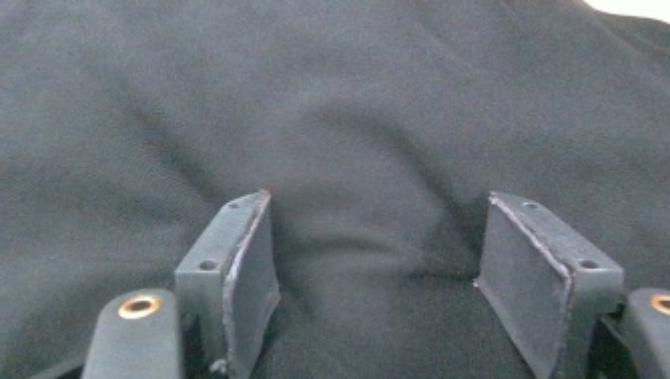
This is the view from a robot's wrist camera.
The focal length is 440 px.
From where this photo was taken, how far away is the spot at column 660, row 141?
145 millimetres.
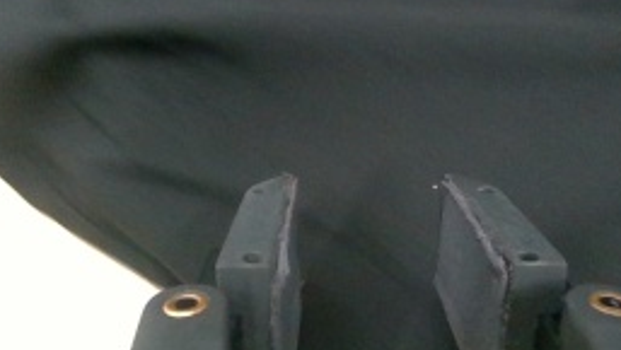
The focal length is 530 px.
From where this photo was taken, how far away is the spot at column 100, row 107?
163 millimetres.
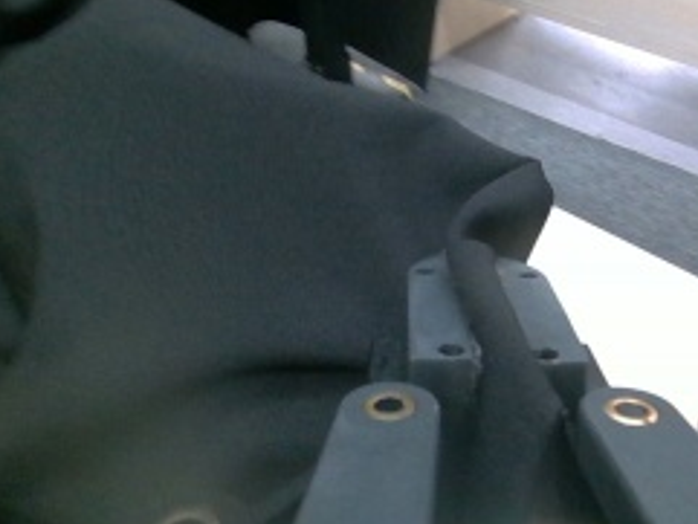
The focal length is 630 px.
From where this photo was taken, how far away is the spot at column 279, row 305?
147 millimetres.
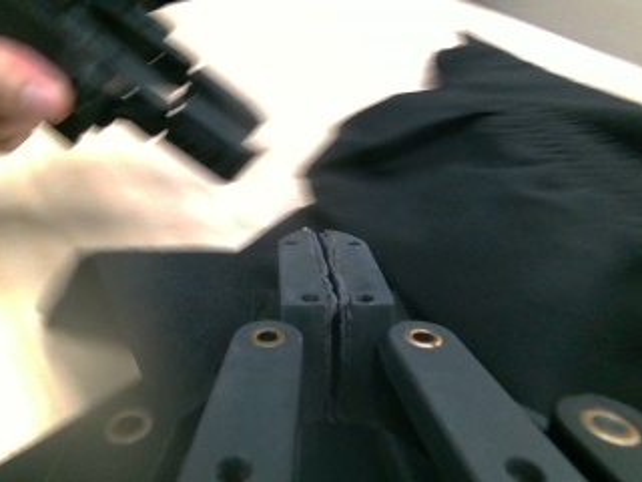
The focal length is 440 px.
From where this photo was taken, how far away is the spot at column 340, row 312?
80 millimetres.
